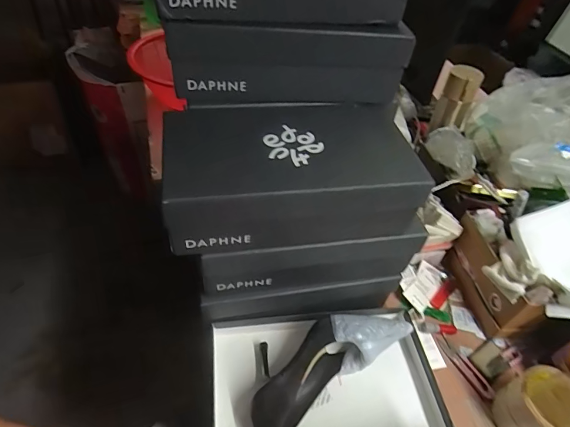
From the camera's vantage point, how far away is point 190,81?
472 mm

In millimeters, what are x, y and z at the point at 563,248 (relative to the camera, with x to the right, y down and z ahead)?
(410, 52, 557)

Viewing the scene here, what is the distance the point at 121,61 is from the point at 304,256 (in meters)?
1.31

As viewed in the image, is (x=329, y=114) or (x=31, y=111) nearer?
(x=329, y=114)

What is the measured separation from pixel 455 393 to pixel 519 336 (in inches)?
6.51

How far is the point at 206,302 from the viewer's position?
1.666 ft

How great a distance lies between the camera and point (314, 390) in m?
0.51

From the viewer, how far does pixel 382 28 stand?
468mm

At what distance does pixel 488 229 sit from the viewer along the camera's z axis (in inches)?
24.97

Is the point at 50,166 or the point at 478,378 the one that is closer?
the point at 478,378

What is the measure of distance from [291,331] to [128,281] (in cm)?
99.1

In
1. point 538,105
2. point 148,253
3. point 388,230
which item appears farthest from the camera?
point 148,253

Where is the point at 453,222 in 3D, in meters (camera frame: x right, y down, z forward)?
(0.291, 0.016, 0.651)

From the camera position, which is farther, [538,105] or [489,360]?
[538,105]

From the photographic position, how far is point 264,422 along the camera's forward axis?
0.46 metres

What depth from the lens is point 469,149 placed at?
2.346 ft

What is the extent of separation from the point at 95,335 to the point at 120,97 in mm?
800

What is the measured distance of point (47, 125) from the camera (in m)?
1.54

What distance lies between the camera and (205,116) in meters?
0.49

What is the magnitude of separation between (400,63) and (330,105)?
0.10 meters

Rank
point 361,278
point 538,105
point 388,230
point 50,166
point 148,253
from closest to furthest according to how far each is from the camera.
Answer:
point 388,230 < point 361,278 < point 538,105 < point 148,253 < point 50,166

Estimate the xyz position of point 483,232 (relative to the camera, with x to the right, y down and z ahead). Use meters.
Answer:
(0.328, 0.032, 0.624)

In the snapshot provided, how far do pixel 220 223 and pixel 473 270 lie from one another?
459 mm
